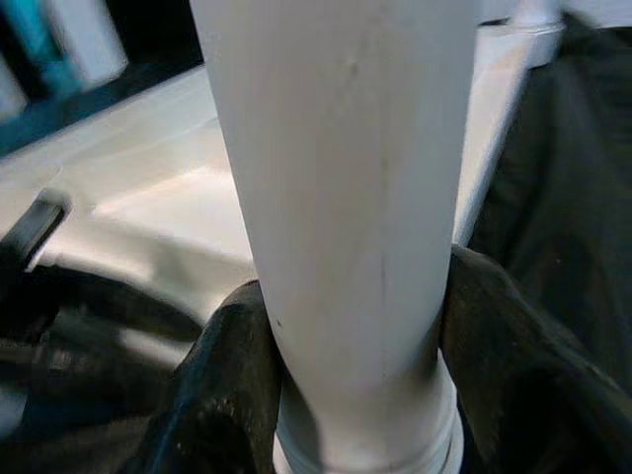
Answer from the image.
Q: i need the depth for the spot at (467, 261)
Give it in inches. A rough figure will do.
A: The depth is 3 in.
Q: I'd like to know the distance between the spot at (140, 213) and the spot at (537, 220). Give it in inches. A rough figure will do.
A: Best guess: 10 in.
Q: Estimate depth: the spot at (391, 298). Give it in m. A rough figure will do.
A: Maybe 0.06 m.
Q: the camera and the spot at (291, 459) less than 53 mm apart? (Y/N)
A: N
